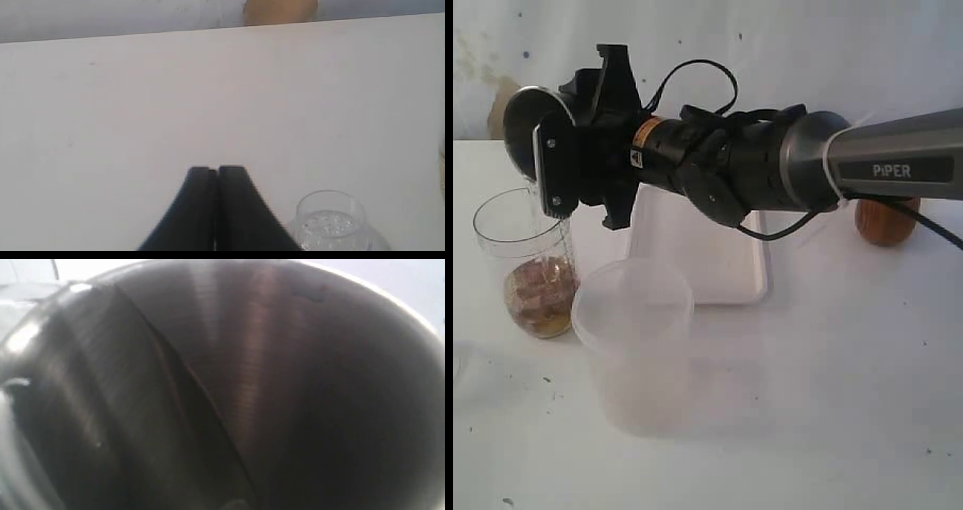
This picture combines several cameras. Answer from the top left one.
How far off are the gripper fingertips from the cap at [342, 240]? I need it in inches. It measures 7.9 in.
